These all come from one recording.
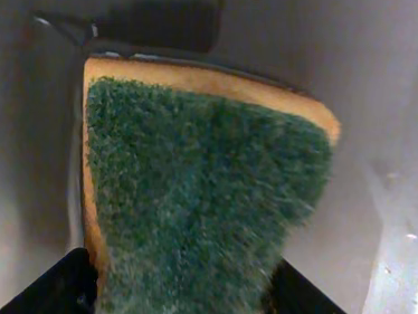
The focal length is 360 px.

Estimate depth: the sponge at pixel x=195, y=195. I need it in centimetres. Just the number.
7.9

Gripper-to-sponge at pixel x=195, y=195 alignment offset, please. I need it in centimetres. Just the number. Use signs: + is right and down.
0.5, -2.7

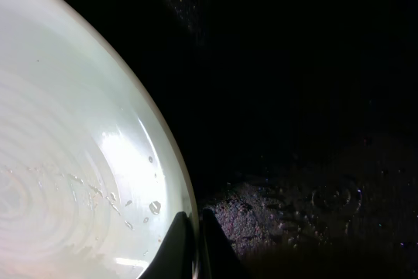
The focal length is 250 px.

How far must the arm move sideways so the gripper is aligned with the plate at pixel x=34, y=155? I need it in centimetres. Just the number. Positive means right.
-6.6

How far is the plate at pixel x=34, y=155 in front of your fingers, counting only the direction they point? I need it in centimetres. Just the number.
2.2

